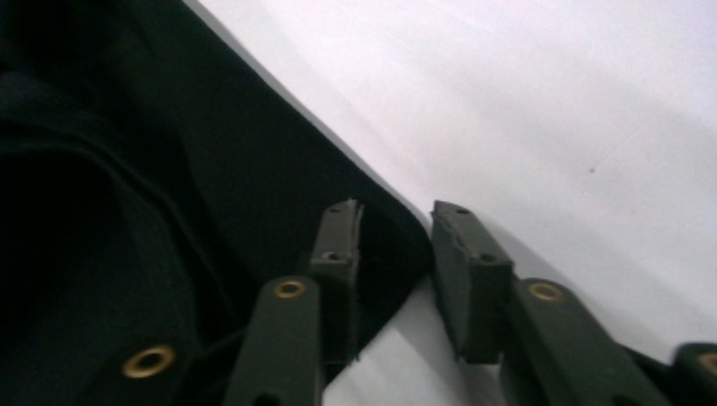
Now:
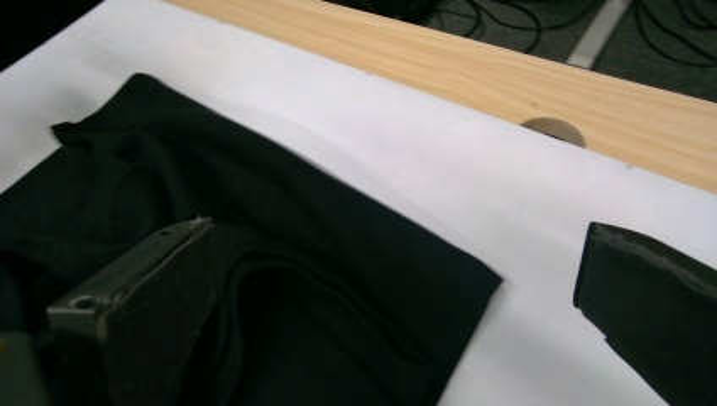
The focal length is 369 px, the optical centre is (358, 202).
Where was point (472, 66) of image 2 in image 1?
out of view
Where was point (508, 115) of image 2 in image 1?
out of view
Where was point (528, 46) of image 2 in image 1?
out of view
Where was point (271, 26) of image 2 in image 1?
out of view
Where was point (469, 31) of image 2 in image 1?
out of view
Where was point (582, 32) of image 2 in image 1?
out of view
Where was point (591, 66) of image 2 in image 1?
out of view
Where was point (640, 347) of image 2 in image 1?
on the gripper
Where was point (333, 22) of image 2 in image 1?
out of view
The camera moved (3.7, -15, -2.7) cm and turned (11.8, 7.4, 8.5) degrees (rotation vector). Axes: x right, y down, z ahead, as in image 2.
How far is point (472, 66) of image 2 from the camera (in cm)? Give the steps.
Same point in image 1: out of view, so can't triangulate
Depth by eye ≈ 32.2 cm
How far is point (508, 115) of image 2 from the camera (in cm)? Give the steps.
Same point in image 1: out of view, so can't triangulate
Depth by eye ≈ 28.7 cm
